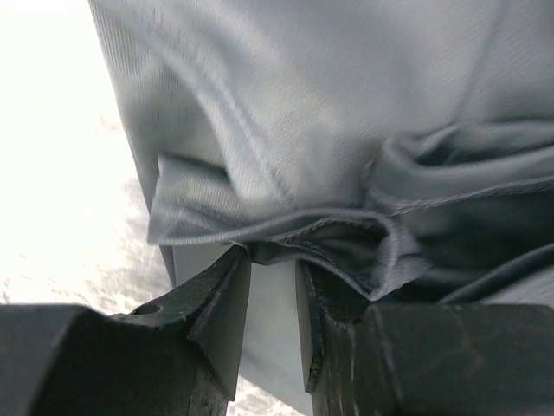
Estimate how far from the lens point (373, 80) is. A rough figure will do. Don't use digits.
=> four inches
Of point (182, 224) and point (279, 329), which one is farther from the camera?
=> point (279, 329)
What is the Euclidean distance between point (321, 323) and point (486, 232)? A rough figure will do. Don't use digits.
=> three inches
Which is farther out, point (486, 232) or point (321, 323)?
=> point (486, 232)
